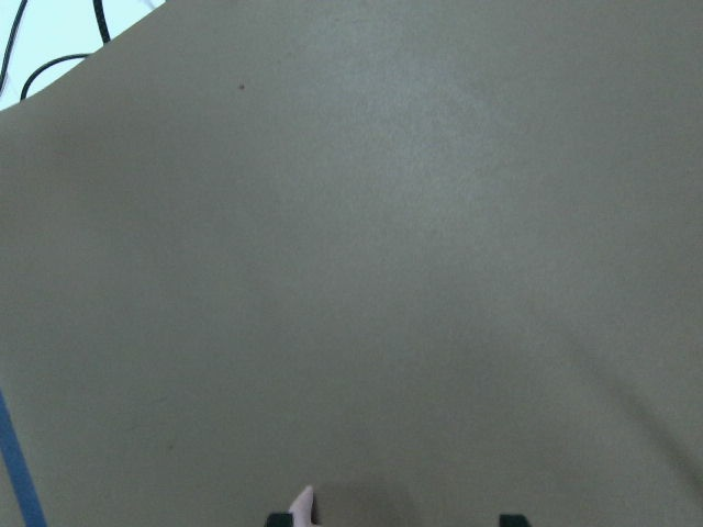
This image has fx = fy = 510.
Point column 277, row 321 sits 23.1cm from the camera.
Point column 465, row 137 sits 23.4cm from the camera.
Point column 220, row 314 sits 23.8cm from the camera.
